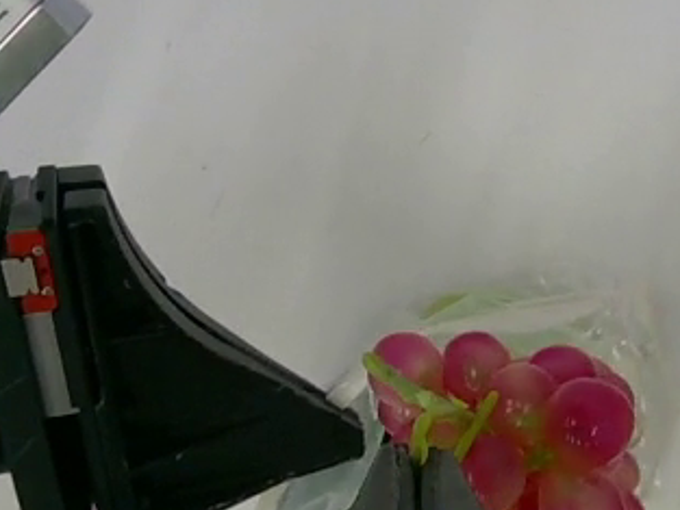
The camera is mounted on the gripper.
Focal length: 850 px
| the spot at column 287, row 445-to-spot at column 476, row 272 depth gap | 23.6cm |
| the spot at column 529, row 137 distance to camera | 51.7cm |
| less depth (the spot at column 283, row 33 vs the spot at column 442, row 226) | the spot at column 442, row 226 |
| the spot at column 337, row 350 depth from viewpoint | 52.9cm |
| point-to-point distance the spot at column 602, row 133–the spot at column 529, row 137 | 4.4cm |
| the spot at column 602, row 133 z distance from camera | 49.9cm |
